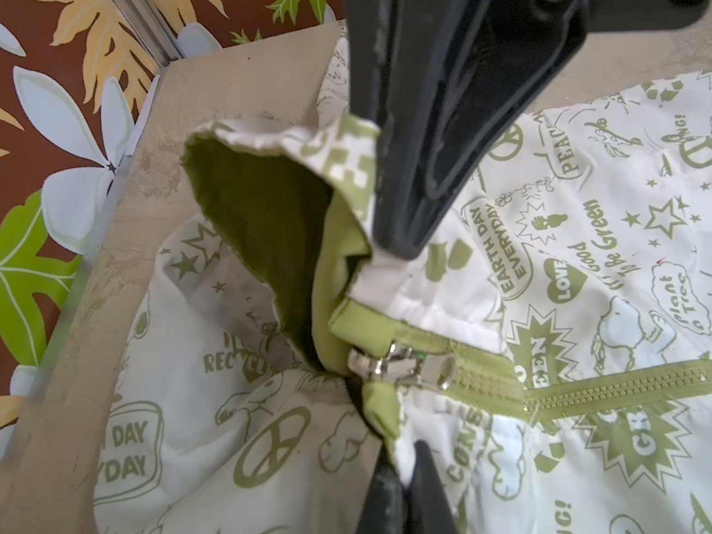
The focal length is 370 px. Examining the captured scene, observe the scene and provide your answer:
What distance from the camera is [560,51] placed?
88mm

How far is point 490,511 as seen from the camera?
0.349 ft

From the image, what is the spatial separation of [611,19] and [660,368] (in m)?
0.179

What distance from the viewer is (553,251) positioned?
24.8 cm

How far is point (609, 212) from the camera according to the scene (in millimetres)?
249

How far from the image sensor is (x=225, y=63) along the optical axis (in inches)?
20.01

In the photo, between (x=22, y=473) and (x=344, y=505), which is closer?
(x=344, y=505)

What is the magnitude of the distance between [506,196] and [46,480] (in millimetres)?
378

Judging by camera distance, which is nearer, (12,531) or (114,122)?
(12,531)

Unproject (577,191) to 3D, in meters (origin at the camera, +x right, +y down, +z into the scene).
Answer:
(0.172, -0.055, 0.262)

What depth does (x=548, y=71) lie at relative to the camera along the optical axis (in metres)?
0.088

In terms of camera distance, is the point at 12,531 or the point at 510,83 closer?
the point at 510,83

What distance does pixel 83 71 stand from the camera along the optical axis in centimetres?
46.0

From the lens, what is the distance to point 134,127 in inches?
20.48

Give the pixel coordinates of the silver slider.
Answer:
[391, 364]

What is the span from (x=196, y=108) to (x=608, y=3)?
0.480m

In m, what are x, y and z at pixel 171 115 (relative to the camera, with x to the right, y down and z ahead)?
(-0.221, -0.174, 0.475)

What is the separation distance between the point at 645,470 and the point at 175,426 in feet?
0.759
